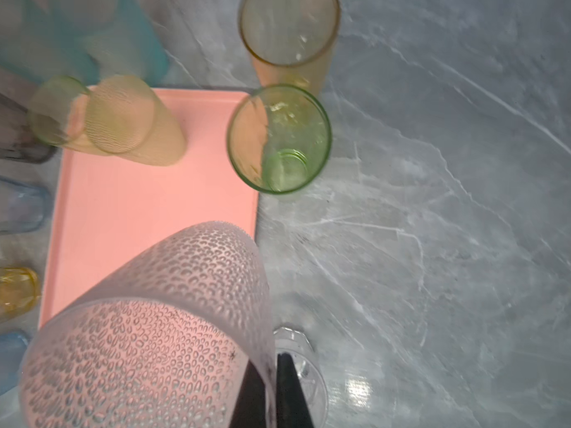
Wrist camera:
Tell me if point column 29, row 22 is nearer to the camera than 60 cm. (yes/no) Yes.
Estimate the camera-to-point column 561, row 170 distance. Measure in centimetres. Roughly 33.7 cm.
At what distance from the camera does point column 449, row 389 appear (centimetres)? Roughly 32.8 cm.
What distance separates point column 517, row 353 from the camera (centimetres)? Roughly 32.6 cm.
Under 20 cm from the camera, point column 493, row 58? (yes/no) No.
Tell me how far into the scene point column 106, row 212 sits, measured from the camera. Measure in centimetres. Roughly 36.7 cm.
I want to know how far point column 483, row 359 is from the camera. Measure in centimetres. Roughly 32.8 cm.
